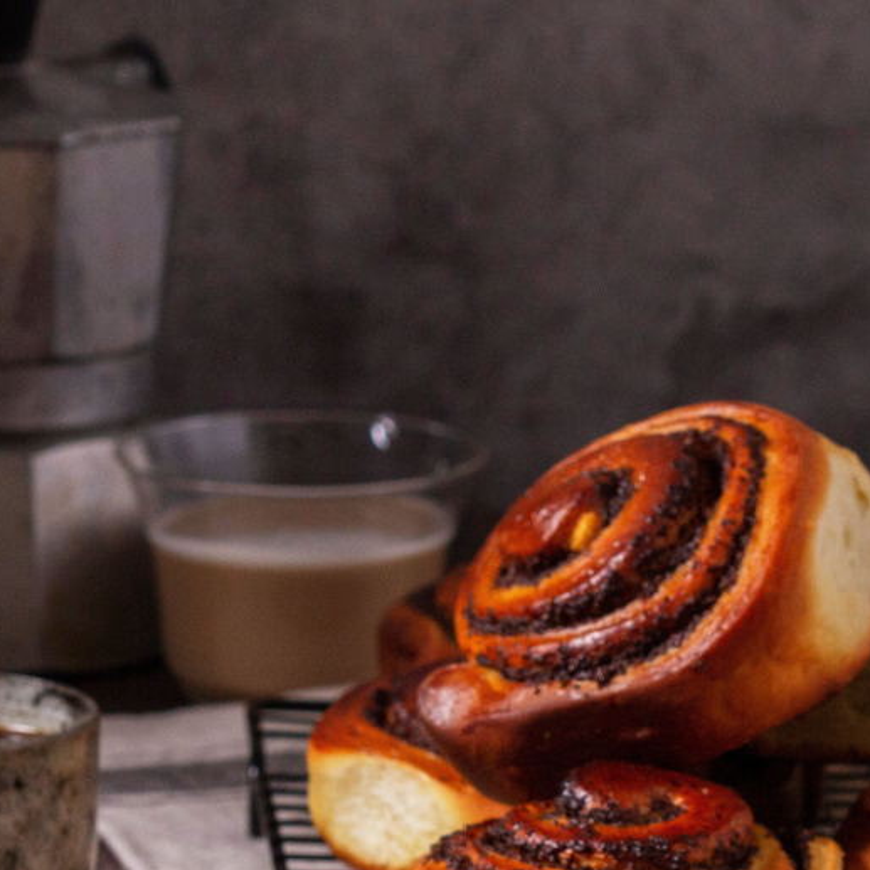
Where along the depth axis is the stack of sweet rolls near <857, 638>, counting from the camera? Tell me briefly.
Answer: Roughly 25.8 inches from the viewpoint.
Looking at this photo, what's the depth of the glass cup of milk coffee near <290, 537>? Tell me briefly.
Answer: Around 34.5 inches.
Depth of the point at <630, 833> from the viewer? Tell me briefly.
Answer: Roughly 24.1 inches from the viewpoint.
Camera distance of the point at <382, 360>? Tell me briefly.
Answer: I'd say 43.6 inches.
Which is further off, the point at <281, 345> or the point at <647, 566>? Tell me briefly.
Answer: The point at <281, 345> is further away.
